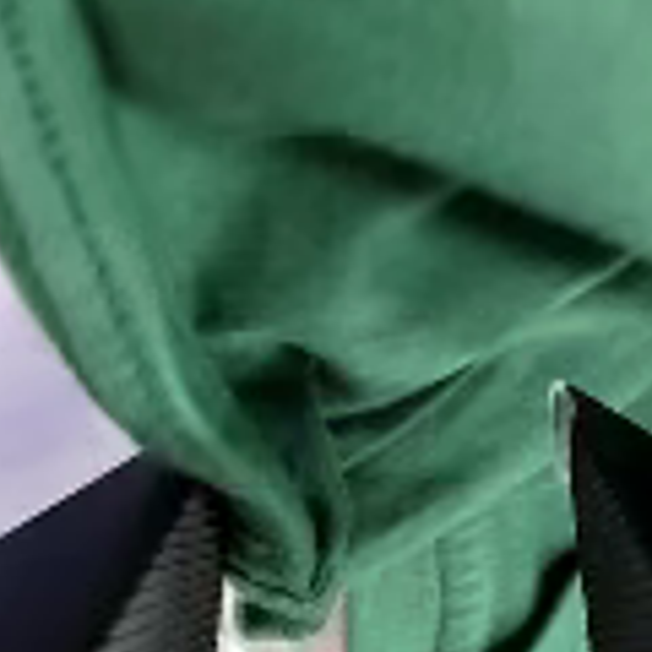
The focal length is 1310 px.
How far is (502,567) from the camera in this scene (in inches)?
8.24

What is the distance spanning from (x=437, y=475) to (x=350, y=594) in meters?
0.030

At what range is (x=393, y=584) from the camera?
200mm

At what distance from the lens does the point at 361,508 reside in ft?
0.577

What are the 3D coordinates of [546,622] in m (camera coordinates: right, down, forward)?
(0.037, 0.050, 0.221)

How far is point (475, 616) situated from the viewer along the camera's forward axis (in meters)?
0.210

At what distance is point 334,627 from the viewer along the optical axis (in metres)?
0.199

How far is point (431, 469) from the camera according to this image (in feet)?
0.581

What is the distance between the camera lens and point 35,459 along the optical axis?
16.1 centimetres

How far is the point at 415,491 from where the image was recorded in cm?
17.7

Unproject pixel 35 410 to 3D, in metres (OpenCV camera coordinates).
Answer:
(-0.034, 0.010, 0.158)

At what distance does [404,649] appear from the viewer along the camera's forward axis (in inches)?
8.16

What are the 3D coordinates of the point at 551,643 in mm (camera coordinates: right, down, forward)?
(38, 54, 222)
